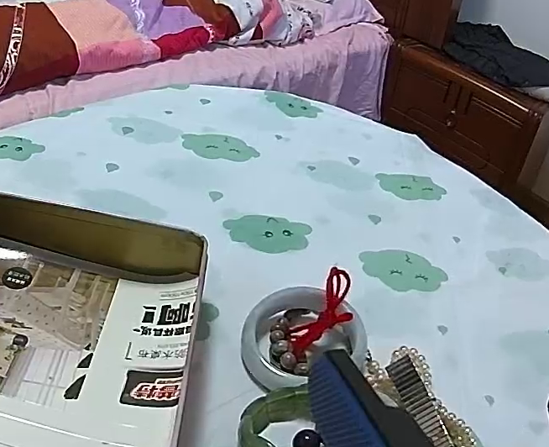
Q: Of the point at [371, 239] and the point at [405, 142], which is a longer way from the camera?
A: the point at [405, 142]
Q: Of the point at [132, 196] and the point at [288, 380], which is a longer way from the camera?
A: the point at [132, 196]
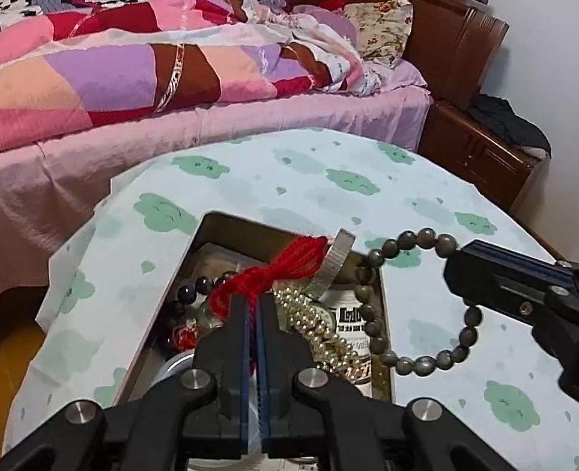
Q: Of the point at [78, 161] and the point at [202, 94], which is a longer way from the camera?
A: the point at [202, 94]
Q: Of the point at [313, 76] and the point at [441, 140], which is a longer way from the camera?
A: the point at [441, 140]
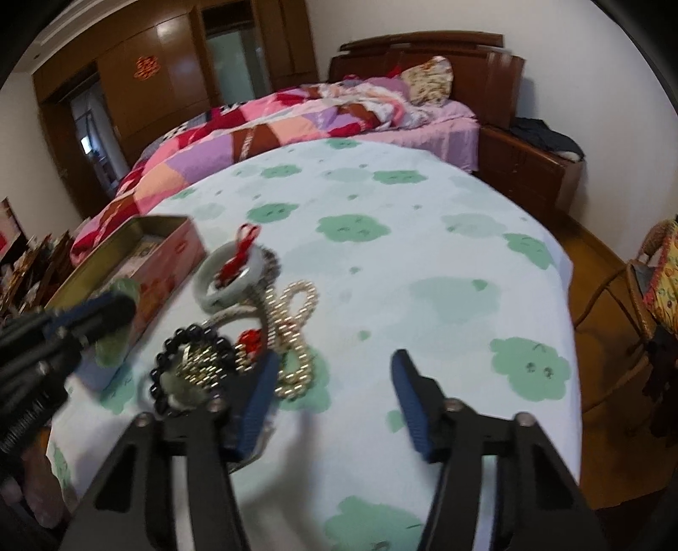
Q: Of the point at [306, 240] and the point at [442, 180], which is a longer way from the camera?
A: the point at [442, 180]
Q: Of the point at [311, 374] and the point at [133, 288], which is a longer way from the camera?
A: the point at [311, 374]
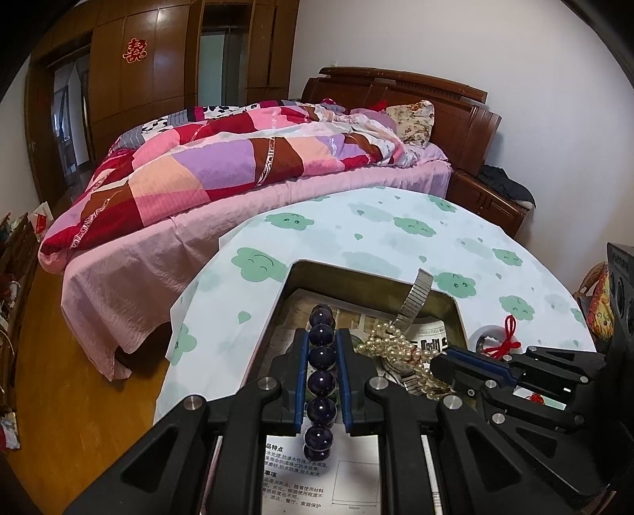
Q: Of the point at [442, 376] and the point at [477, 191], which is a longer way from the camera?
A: the point at [477, 191]
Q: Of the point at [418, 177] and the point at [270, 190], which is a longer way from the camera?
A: the point at [418, 177]
